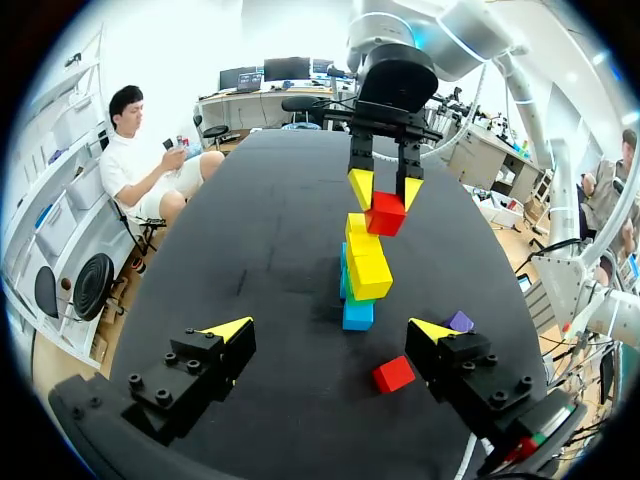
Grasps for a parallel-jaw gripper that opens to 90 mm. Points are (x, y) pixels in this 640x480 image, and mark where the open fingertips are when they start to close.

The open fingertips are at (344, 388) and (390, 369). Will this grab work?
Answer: No

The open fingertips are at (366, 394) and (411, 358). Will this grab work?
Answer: Yes

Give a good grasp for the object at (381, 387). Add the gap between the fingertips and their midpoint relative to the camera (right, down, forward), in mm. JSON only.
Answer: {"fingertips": [[381, 353], [399, 398]], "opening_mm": 59, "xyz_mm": [66, 142, 190]}

